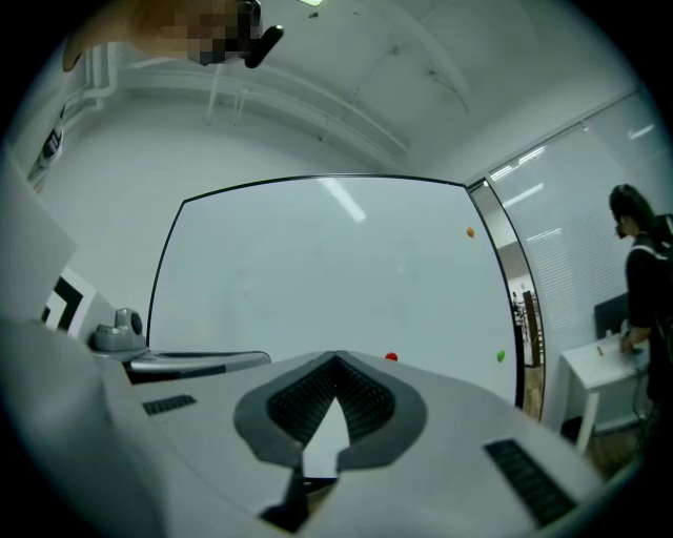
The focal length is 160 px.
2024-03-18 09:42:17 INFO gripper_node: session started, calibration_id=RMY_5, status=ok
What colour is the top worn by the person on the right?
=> Black
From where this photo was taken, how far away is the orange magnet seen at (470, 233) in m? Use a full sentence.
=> The depth of the orange magnet seen at (470, 233) is 0.436 m.
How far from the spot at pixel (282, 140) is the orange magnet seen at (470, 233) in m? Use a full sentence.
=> As the crow flies, the orange magnet seen at (470, 233) to the spot at pixel (282, 140) is 1.880 m.
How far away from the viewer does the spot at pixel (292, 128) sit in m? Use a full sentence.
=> Relative to the camera, the spot at pixel (292, 128) sits at a depth of 1.501 m.
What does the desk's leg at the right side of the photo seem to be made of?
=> It seems to be made of white-painted metal.
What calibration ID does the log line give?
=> RMY_5
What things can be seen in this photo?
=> A whiteboard with small coloured magnets, a gripper, a person, a desk, window blinds, ceiling pipes and part of a hand are in view.
